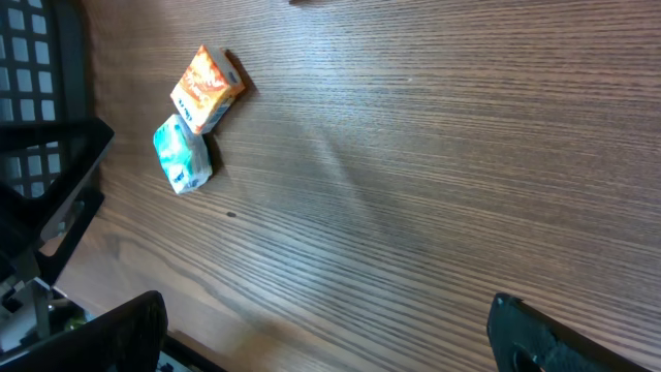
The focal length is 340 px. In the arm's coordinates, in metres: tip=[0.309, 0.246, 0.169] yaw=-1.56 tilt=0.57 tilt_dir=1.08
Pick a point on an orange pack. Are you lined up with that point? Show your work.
Orange pack: pixel (210, 86)
Going straight down, the gripper lands at: (446, 197)
Error right in the image ≈ -0.209 m
Error up in the image ≈ 0.089 m
Image right, in the arm's axes = (cos(yaw), sin(yaw)) = (cos(-1.56), sin(-1.56)) = (0.011, -1.000)
Image up, in the arm's axes = (-sin(yaw), cos(yaw)) = (1.000, 0.011)
Move = error right × image right + error up × image up = -0.209 × (0.011, -1.000) + 0.089 × (1.000, 0.011) = (0.087, 0.210) m
Target = tip + move = (0.309, 0.246) + (0.087, 0.210) = (0.396, 0.456) m
Distance to move = √(0.087² + 0.210²) = 0.227 m
Lined up (within 0.02 m)? 0.227 ≥ 0.02, so no
